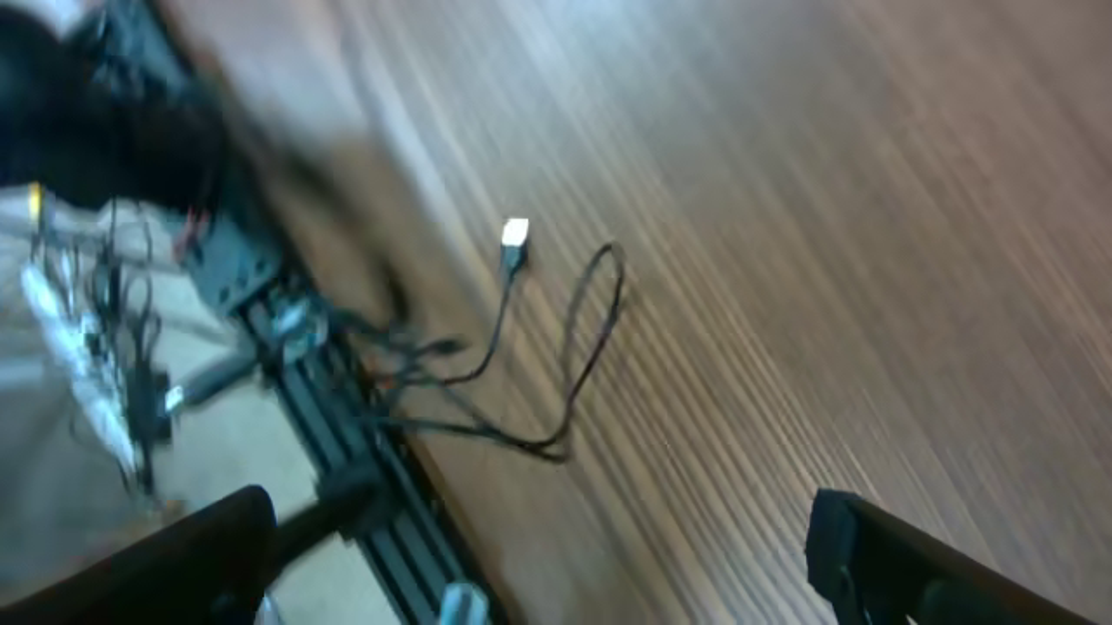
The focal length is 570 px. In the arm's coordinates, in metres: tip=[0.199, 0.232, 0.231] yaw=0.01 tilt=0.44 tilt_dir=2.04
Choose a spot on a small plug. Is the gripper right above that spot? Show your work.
Small plug: at (515, 231)
Spot straight below the gripper: (638, 357)
Error right in the picture ~ -0.075 m
Error up in the picture ~ 0.075 m
Picture right, in the arm's axes = (cos(yaw), sin(yaw)) = (cos(0.01), sin(0.01)) = (1.000, 0.010)
Picture up, in the arm's axes = (-sin(yaw), cos(yaw)) = (-0.010, 1.000)
Move = error right * picture right + error up * picture up = -0.075 * (1.000, 0.010) + 0.075 * (-0.010, 1.000) = (-0.076, 0.074) m
Goal = tip + move = (0.199, 0.232) + (-0.076, 0.074) = (0.123, 0.306) m
Length of the move = sqrt((-0.076)**2 + 0.074**2) = 0.106 m
Lined up (within 0.02 m)? 0.106 >= 0.02, so no
